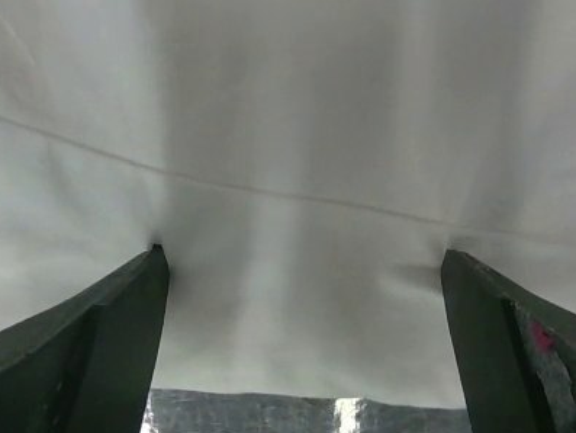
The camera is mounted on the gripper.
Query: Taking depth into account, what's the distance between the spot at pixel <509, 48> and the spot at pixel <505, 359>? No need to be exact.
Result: 7 cm
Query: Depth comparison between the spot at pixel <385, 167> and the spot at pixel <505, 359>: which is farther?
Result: the spot at pixel <385, 167>
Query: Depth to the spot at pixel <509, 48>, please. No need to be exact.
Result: 12 cm
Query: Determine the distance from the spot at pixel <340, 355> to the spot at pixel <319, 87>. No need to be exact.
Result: 8 cm
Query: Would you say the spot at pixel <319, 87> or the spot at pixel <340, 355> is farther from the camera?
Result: the spot at pixel <340, 355>
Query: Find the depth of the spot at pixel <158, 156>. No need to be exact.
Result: 14 cm
